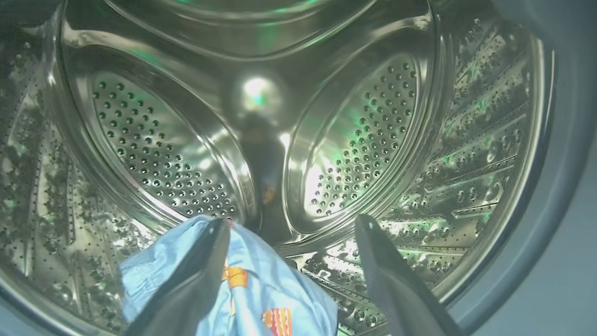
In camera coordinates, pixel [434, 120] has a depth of 43.4 cm.
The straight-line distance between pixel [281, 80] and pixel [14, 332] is 35.7 cm.
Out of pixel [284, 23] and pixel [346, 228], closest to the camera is pixel [284, 23].
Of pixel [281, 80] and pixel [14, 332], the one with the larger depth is pixel [281, 80].
